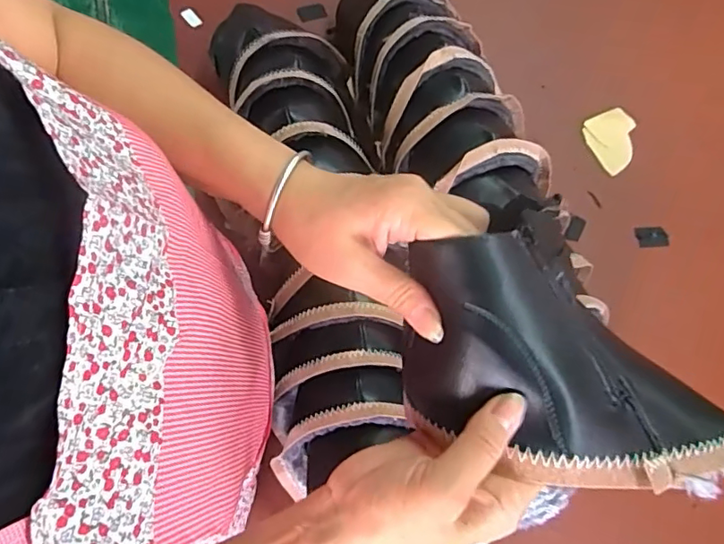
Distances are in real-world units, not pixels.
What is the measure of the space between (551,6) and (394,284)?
771mm

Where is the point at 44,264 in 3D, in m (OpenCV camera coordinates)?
(-0.126, -0.003, 0.206)

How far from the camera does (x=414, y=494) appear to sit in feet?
0.87

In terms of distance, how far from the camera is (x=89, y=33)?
1.216 ft

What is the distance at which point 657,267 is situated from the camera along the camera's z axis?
0.76 metres

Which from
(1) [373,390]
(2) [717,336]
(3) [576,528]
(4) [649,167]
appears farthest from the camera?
(4) [649,167]

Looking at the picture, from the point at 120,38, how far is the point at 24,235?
0.23 m

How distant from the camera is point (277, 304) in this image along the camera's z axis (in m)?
0.63

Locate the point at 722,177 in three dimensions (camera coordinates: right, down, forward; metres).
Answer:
(0.500, -0.130, 0.809)

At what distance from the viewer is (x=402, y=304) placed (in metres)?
0.32

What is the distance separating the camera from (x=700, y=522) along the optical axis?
68.7cm

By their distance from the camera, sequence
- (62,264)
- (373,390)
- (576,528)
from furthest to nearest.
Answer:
1. (576,528)
2. (373,390)
3. (62,264)

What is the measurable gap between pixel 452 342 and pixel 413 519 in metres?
0.09

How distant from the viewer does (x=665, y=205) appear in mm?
792

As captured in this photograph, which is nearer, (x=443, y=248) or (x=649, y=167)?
(x=443, y=248)

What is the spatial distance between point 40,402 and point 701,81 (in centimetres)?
96.0

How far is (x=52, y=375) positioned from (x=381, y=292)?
0.18 meters

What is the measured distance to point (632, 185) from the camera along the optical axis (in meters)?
0.81

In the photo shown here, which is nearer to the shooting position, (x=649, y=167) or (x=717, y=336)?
(x=717, y=336)

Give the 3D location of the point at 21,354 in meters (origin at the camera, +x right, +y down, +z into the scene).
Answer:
(-0.123, 0.030, 0.187)

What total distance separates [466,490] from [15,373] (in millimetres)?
203

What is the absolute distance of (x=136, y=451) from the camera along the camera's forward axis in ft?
0.76

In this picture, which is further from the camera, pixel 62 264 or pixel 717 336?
pixel 717 336
